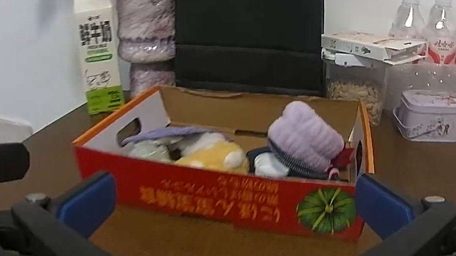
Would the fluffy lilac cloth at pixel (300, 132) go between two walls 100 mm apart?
yes
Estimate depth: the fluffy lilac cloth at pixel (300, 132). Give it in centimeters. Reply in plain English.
The fluffy lilac cloth at pixel (300, 132) has a depth from the camera of 38.5 cm.
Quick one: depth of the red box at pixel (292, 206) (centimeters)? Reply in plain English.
Measured from the camera, the red box at pixel (292, 206) is 34.3 cm away.
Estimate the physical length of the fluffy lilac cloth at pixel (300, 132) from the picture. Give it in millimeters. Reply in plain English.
The overall length of the fluffy lilac cloth at pixel (300, 132) works out to 76 mm.
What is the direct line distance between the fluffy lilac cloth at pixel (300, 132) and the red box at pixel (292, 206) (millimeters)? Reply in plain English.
The vector from the fluffy lilac cloth at pixel (300, 132) to the red box at pixel (292, 206) has a length of 81 mm.
